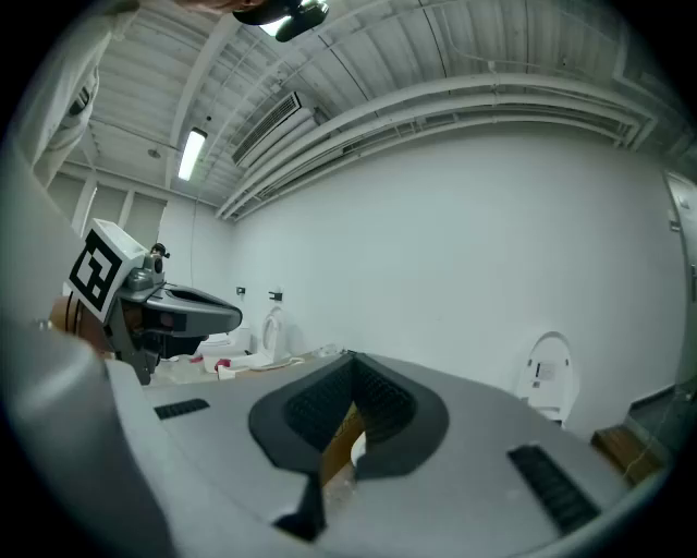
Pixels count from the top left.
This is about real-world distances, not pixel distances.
As the crow flies, pixel [318, 334] to pixel [222, 154] is two hundred eighty-two centimetres.
From the viewpoint of this photo, pixel [328, 244] is one hundred sixty-five centimetres away.
The camera is separated from pixel [285, 206] by two hundred twenty-five centimetres.
